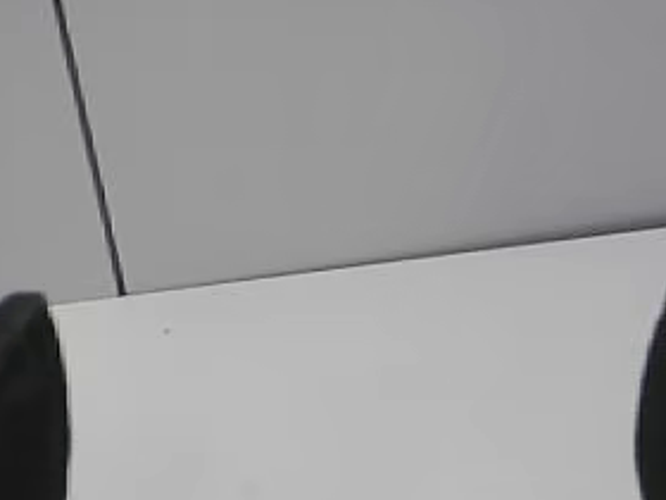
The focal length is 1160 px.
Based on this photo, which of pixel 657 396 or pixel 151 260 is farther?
pixel 151 260

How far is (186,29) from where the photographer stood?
1.888 feet

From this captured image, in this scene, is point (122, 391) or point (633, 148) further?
point (633, 148)

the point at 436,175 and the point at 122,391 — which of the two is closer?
the point at 122,391

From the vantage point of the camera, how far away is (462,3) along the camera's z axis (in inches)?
22.78

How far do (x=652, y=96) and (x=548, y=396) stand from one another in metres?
0.178

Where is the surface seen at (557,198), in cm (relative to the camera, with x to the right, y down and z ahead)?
(12.6, -2.9, 65.2)

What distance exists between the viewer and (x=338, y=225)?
65.0 centimetres

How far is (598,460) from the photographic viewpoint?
0.520 meters

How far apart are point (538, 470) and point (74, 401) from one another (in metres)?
0.229

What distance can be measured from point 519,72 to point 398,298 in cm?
13.7

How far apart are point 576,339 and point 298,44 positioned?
0.668 feet

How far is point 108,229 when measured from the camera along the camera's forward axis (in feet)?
2.101

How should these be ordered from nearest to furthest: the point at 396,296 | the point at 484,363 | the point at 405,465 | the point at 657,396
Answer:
the point at 657,396, the point at 405,465, the point at 484,363, the point at 396,296

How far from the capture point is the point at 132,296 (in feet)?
2.168

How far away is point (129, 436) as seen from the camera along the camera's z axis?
56.6 centimetres

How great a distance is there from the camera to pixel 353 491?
522 millimetres

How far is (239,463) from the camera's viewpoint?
0.543 metres

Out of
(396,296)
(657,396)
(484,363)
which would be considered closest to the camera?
(657,396)

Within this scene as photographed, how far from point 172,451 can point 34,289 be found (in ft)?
0.508

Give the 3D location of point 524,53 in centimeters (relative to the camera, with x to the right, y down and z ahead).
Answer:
(10.0, -10.2, 59.8)

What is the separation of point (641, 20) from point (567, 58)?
42mm

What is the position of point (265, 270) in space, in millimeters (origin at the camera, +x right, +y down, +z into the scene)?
(-38, 11, 664)
